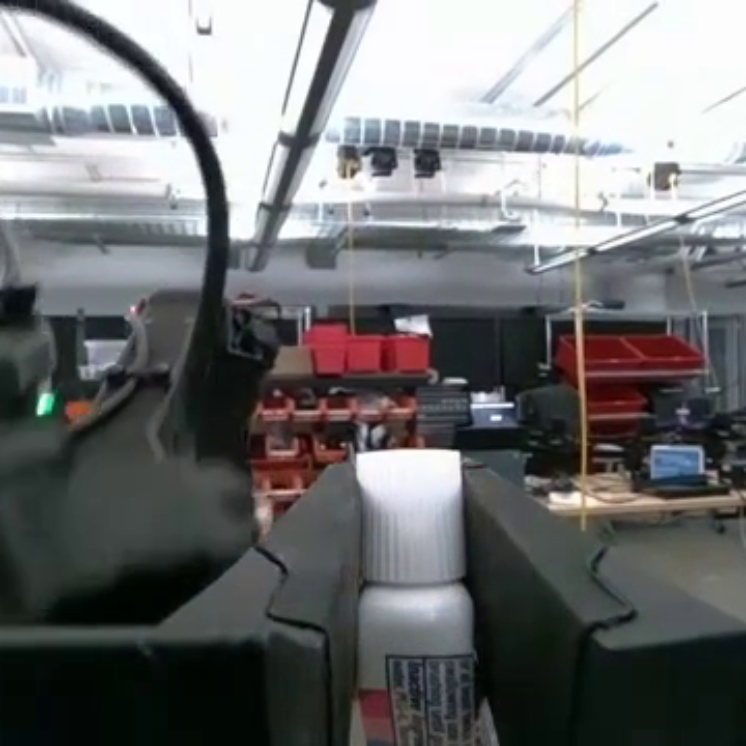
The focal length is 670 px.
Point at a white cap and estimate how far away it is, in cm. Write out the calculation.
Position in the image: (409, 477)
Edges: (407, 449), (413, 584)
Size in the image = sqrt((413 - 407)**2 + (584 - 449)**2) = 135 px
True size ~ 1.9 cm
Depth = focal length * true size / size in the image = 670 * 1.9 / 135 = 9.4 cm
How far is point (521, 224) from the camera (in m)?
5.07
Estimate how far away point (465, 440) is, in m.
2.22
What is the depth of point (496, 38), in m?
3.62
